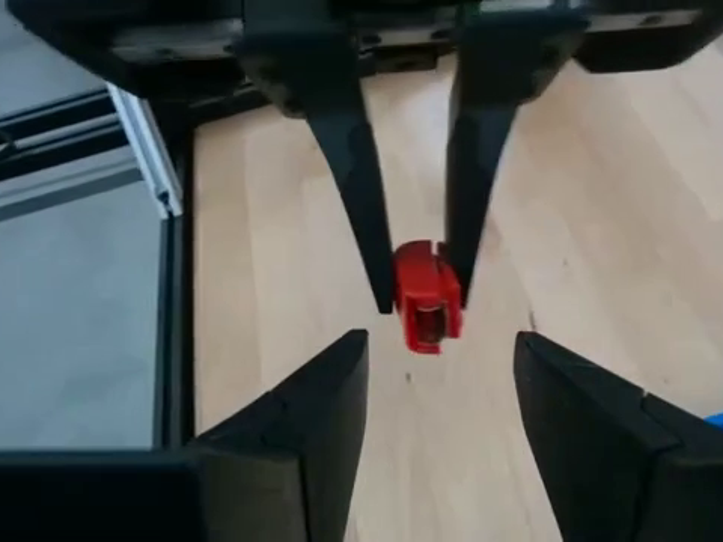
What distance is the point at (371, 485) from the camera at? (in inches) 11.3
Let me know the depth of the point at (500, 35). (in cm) 11.6
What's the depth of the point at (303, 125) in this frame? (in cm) 45.5
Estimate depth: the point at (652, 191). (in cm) 34.1
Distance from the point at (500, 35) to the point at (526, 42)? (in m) 0.007
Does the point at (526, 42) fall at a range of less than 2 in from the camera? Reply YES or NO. NO
